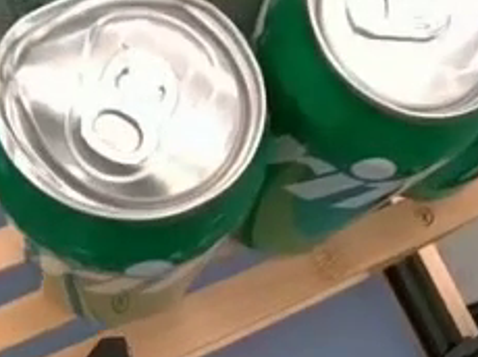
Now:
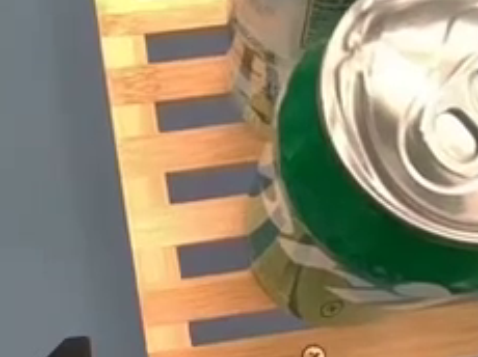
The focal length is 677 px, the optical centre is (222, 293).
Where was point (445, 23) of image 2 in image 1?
[86, 38]
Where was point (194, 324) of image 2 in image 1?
out of view
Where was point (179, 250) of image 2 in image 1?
out of view
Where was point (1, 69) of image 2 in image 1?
out of view
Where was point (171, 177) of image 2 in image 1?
out of view
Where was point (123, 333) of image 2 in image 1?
out of view
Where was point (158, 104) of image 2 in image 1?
out of view
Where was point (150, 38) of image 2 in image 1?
out of view
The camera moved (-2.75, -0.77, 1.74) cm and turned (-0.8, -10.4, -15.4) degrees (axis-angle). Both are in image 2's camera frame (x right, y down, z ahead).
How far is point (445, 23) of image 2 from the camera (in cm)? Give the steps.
Match in image 1: (86, 38)
Lens distortion: small
With the camera's turn undone = (86, 38) rotated by (0.8, 10.4, 15.4) degrees = (282, 19)
Parallax in x = 282 - 445 = -163 px
Pixels from centre = 282 - 222 = 60 px
Depth = (focal length · move right - pixels from centre · move ahead) / parallax = (677 · (-2.75) - 60 · 1.74) / (-163) = (-1861.75 - 104.4) / (-163) = -1966.15 / (-163) = 12.1 cm
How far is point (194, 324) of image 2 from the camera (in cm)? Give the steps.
Match in image 1: out of view, so can't triangulate
Estimated depth ≈ 23.6 cm
